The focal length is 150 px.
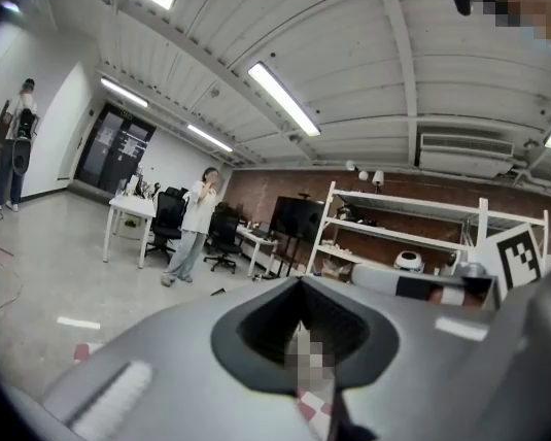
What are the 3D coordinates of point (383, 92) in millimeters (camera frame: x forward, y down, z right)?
(1127, -1412, 1171)

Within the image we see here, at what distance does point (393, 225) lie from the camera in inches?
78.31

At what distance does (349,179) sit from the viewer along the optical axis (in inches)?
106.01

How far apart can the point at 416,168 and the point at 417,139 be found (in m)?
0.487

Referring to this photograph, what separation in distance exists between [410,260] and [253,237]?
2.606 meters

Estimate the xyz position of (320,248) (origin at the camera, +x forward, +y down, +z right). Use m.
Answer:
(2.117, 0.407, 0.628)

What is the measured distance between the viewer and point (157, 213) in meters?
2.416

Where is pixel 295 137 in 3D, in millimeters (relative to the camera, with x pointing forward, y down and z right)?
(2169, -1275, 282)

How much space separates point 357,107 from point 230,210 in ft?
9.708

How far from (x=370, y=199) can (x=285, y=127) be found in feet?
6.156

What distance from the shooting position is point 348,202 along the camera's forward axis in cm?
241.8

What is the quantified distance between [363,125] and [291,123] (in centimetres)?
120.9

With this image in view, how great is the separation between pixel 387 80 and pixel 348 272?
7.683ft

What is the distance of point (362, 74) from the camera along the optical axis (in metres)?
1.050

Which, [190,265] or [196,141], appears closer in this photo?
[190,265]

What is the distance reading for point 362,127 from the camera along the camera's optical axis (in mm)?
1837

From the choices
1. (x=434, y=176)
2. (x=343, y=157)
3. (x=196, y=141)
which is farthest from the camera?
(x=196, y=141)

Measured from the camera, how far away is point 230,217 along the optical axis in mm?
3264

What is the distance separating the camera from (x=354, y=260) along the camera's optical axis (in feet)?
5.837

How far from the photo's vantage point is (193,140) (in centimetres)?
423.2

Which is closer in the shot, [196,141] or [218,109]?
[218,109]

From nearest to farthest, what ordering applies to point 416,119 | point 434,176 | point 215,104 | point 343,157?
point 416,119 → point 434,176 → point 215,104 → point 343,157

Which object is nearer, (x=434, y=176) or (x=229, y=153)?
(x=434, y=176)
